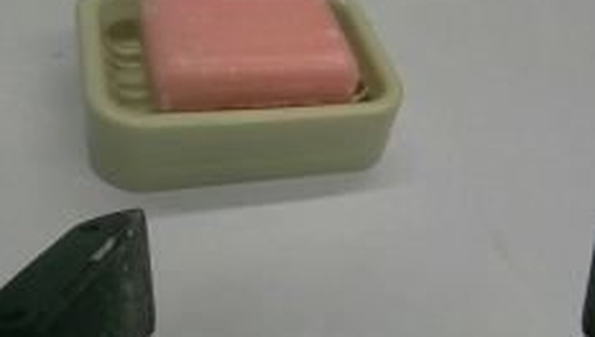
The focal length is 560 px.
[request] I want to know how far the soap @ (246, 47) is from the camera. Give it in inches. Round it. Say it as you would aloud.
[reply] eight inches
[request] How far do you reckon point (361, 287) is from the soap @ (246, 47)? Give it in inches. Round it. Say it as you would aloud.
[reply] four inches
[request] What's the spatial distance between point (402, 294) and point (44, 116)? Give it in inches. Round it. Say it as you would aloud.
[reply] six inches
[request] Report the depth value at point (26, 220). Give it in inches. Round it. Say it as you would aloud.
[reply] eight inches
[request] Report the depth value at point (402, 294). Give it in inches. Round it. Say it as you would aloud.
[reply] eight inches
